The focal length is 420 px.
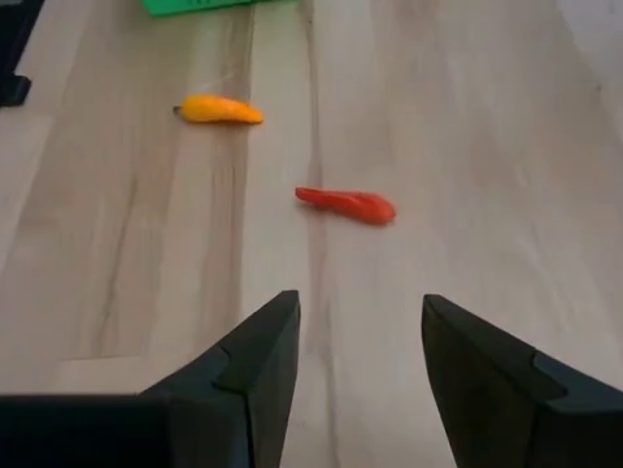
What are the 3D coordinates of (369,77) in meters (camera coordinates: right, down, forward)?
(0.041, -0.110, 0.293)

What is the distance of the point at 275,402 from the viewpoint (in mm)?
76

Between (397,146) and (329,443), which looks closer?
(329,443)

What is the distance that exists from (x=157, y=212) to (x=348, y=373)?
14.7cm

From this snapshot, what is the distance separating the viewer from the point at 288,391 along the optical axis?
3.48 inches

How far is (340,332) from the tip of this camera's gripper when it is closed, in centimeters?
10.8

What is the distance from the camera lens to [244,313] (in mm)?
221

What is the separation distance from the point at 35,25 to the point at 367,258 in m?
0.34

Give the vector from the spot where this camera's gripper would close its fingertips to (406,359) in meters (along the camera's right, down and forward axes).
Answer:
(0.032, 0.042, 0.095)

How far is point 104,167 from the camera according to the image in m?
0.28

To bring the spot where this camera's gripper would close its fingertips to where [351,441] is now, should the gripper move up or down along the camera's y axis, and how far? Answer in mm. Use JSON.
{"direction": "down", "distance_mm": 75}

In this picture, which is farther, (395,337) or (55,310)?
(55,310)

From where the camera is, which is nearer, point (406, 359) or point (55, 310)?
point (406, 359)

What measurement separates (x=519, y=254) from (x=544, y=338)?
4.6 cm

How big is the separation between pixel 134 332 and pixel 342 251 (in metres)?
0.12

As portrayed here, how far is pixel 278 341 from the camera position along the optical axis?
0.249 ft

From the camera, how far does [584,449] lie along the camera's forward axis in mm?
50

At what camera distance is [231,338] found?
7.6cm

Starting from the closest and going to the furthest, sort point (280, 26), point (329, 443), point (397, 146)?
point (329, 443), point (397, 146), point (280, 26)

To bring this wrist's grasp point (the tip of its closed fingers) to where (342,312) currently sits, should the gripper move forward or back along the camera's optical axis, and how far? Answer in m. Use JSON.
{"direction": "forward", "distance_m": 0.108}

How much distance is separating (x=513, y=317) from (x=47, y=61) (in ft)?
1.23

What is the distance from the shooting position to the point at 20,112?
1.007ft

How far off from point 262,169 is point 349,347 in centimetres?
12.2

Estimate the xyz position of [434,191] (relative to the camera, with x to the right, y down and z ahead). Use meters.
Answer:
(0.073, -0.025, 0.246)

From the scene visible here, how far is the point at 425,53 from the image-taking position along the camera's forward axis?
30.0 centimetres

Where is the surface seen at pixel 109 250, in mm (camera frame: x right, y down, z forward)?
(-117, 9, 247)

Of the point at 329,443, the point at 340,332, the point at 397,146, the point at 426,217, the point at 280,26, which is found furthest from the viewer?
the point at 280,26
